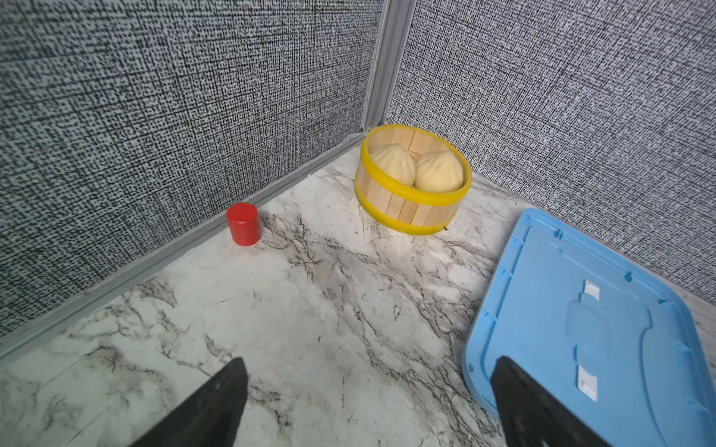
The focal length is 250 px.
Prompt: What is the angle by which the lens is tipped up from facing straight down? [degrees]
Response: 44°.

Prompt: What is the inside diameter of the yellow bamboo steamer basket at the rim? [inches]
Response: 6 in.

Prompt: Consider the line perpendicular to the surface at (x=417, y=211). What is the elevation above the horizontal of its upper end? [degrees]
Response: 1°.

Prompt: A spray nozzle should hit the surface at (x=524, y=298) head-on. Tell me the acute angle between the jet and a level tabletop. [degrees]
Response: 89°.

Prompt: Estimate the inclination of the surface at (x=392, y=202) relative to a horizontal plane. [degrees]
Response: 89°.

